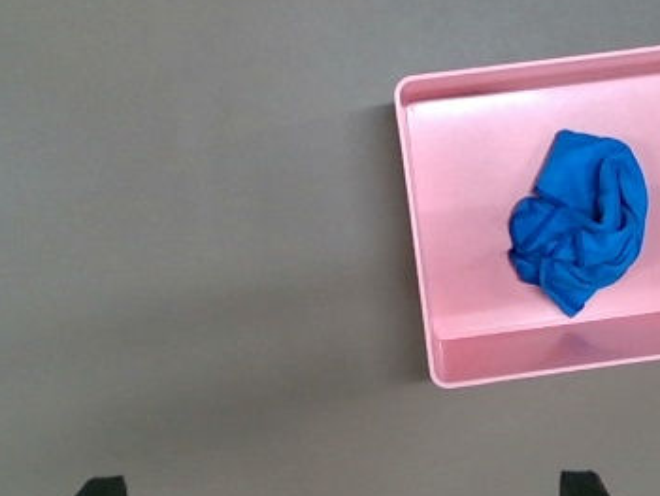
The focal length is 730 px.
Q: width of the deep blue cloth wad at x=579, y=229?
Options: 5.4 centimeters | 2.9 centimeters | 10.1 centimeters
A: 10.1 centimeters
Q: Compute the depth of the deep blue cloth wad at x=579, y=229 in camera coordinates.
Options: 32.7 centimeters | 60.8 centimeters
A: 60.8 centimeters
